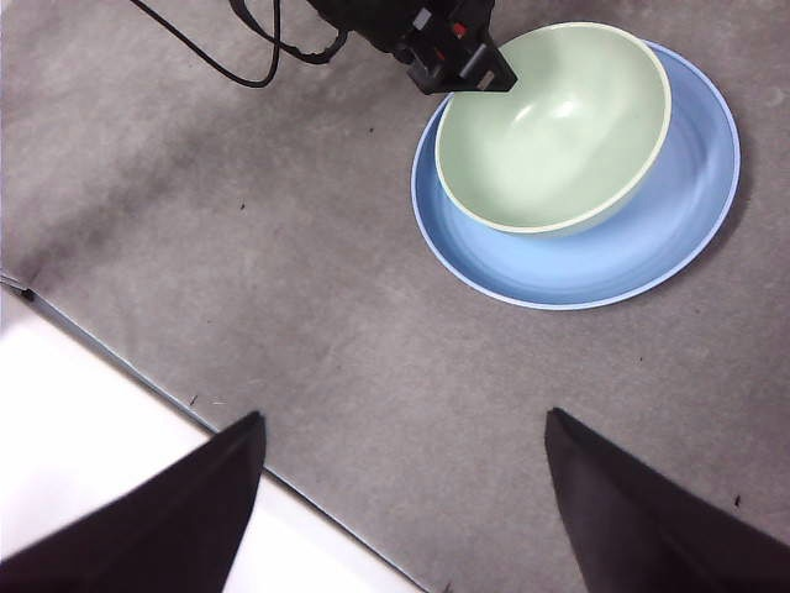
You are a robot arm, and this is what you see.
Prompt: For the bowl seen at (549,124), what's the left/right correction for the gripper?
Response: 9.8 cm to the right.

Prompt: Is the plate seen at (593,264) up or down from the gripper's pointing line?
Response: Down.

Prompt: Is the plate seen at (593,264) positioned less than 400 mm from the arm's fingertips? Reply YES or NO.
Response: YES.

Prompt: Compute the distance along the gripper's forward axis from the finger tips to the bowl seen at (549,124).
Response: Approximately 29.1 cm.

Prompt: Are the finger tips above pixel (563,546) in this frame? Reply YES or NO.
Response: YES.

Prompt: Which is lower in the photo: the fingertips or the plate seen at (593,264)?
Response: The fingertips.

